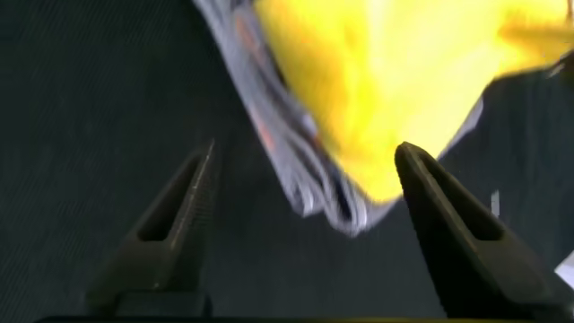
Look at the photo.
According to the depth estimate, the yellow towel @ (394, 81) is 5.1 inches from the camera.
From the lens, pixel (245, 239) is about 7.6 inches away.
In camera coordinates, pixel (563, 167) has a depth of 14.9 inches.
